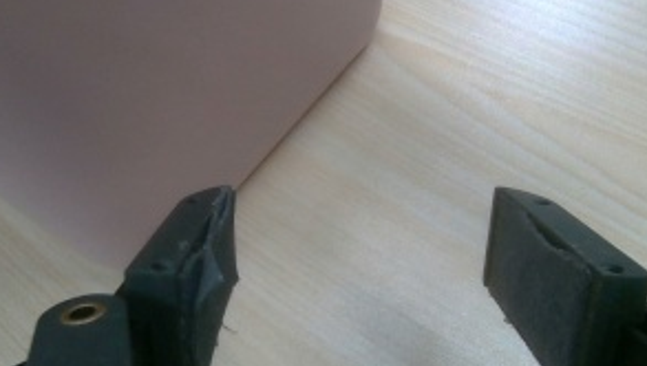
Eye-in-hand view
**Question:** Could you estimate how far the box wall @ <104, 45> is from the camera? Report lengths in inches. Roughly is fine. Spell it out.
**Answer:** three inches

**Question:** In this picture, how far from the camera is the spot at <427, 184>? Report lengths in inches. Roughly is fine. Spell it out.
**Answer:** seven inches

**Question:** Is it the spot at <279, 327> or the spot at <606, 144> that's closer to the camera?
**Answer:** the spot at <279, 327>

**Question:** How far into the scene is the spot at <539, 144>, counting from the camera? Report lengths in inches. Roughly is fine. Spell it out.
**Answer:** seven inches

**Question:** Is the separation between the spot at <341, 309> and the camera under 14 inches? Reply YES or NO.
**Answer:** YES

